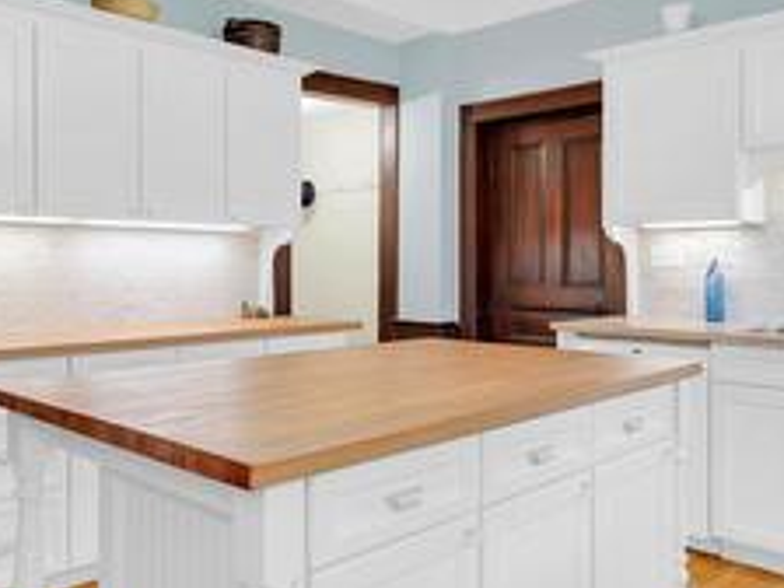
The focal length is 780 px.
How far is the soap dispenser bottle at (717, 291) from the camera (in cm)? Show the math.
Opposite edges: (715, 257), (715, 325)
Actual size ≈ 32.2 cm
Apparent size = 325 − 257 = 68 px
Depth = focal length × actual size ÷ apparent size = 780 × 32.2 ÷ 68 = 369.4 cm
